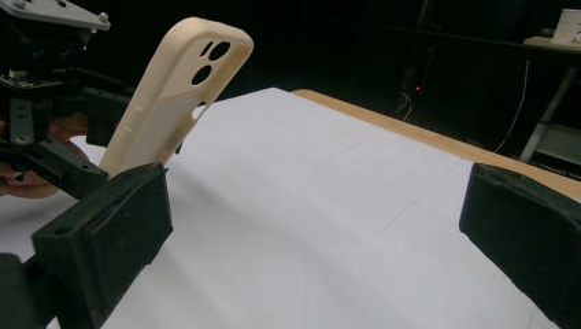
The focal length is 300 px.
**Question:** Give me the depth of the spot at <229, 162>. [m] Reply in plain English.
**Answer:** The spot at <229, 162> sits 0.378 meters from the camera.

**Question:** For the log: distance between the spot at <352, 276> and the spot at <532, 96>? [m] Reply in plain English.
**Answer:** Straight-line distance, the spot at <352, 276> to the spot at <532, 96>: 1.657 meters.

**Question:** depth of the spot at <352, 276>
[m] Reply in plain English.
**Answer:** In camera coordinates, the spot at <352, 276> has a depth of 0.240 meters.

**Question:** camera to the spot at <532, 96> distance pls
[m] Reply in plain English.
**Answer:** The estimated depth of the spot at <532, 96> from the camera is 1.403 meters.

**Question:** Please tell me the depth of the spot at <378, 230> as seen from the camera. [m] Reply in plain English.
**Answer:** From the viewpoint of this photo, the spot at <378, 230> is 0.286 meters away.

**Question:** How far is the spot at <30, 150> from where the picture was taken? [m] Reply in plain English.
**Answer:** In camera coordinates, the spot at <30, 150> has a depth of 0.160 meters.

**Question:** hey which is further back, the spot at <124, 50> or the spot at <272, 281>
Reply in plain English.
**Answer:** Depth comparison of the spot at <124, 50> and the spot at <272, 281>: the farther is the spot at <124, 50>.

